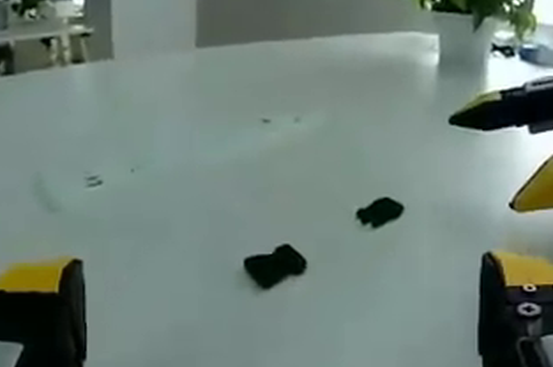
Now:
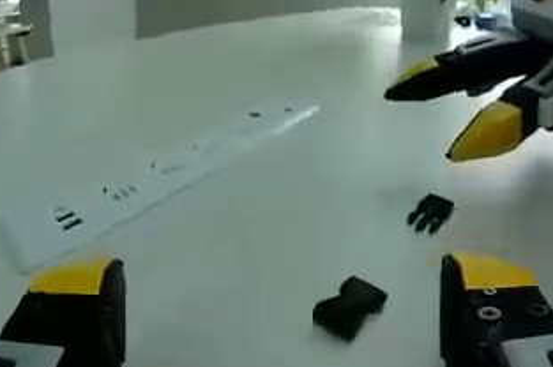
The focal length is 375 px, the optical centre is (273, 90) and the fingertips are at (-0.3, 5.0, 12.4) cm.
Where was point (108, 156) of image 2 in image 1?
[152, 155]
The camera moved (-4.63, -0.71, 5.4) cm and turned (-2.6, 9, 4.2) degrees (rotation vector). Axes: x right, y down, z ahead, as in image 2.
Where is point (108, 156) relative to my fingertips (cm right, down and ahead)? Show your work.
In image 1: (152, 155)
Lens distortion: too large to triangulate
Depth ≈ 26.9 cm
Right of the camera ≈ -12.8 cm
Down from the camera ≈ 5.1 cm
Offset = (right, down, depth) - fingertips = (-12.8, 5.1, 26.9) - (-0.3, 5.0, 12.4) = (-12.5, 0.1, 14.5) cm
Would the fingertips close on that exact spot? no
